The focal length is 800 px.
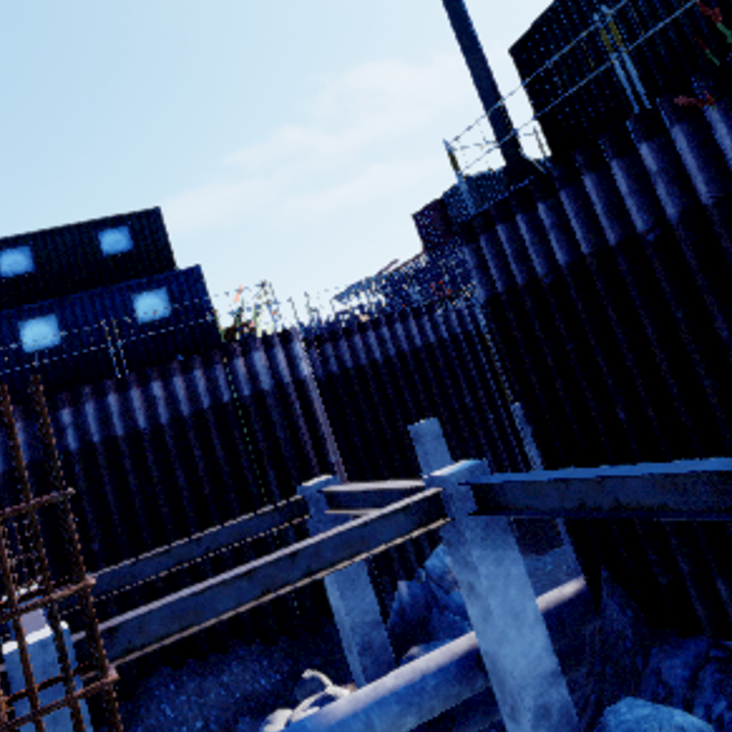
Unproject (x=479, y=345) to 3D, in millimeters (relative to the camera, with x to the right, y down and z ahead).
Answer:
(3636, -877, 26783)

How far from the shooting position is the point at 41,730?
360cm

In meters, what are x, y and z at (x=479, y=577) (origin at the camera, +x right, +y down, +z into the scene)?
(1.28, 2.33, 10.08)

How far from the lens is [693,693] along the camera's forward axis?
10122mm

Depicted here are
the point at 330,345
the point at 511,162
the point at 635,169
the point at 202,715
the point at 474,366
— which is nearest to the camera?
the point at 635,169

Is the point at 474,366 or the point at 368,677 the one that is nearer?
the point at 368,677

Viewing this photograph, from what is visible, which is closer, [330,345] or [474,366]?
[330,345]

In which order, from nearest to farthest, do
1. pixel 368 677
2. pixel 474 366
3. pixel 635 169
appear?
1. pixel 635 169
2. pixel 368 677
3. pixel 474 366

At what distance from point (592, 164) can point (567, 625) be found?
6.77m

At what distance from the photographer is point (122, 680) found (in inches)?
687

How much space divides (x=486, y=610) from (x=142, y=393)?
10683mm

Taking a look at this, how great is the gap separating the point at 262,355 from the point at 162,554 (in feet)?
22.0

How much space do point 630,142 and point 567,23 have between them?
3228mm

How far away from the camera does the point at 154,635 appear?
346 inches

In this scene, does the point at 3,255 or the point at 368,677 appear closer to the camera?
the point at 368,677

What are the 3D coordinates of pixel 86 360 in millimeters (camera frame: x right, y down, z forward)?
(-7058, -255, 20257)

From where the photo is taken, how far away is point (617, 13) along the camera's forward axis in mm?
10369

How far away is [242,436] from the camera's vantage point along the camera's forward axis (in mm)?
19128

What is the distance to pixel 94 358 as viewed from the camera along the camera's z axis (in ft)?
66.8

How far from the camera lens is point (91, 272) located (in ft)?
75.4

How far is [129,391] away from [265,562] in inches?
394

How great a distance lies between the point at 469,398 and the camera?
26259 mm

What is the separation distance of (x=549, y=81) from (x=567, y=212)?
10.4 feet
